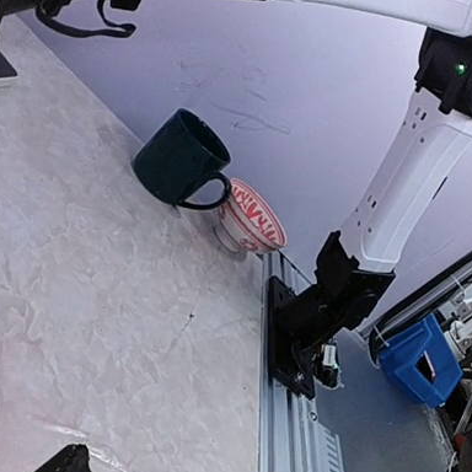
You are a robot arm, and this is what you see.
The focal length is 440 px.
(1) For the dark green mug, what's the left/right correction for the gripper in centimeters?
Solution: 9.3 cm left
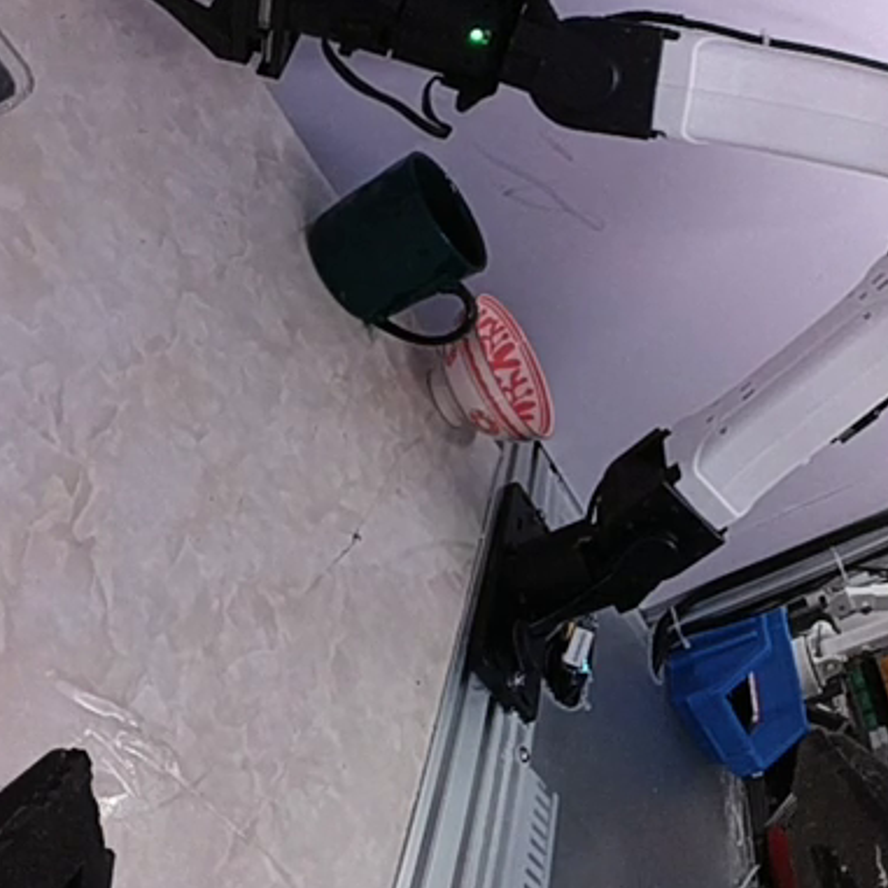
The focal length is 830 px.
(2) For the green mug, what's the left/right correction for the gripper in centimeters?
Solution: 2.1 cm left
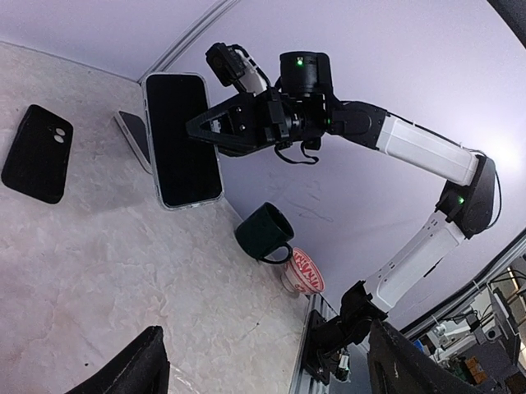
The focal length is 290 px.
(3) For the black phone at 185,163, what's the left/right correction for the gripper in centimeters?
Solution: 8.1 cm left
